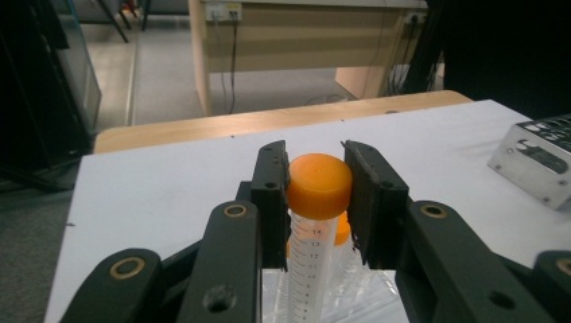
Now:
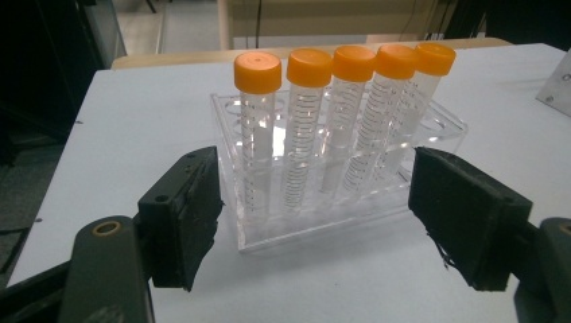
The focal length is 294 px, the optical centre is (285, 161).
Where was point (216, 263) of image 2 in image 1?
out of view
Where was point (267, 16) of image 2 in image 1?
[242, 54]
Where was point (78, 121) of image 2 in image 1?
[70, 224]
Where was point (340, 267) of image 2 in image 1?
out of view
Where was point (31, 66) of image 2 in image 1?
out of view
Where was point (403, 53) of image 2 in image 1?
hidden
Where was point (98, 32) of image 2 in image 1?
[71, 74]
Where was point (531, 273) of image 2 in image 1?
on the gripper
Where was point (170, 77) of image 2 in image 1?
[156, 161]
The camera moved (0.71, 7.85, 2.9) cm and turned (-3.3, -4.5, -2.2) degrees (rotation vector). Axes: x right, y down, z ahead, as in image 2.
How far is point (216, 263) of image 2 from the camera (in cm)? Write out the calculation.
Match in image 1: out of view, so can't triangulate
Estimated depth ~ 18.4 cm
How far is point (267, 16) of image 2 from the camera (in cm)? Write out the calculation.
Match in image 1: (242, 54)
Lens distortion: small
With the camera's turn undone = (242, 54) rotated by (3.3, 4.5, 2.2) degrees = (269, 34)
Disparity in y = 34 - 16 = 18 px
Pixels from centre = 34 - 161 = -127 px
Depth = (focal length * move down - pixels from centre * move ahead) / disparity = (294 * 7.85 - (-127) * 2.9) / 18 = (2307.9 - (-368.3)) / 18 = 2676.2 / 18 = 148.7 cm
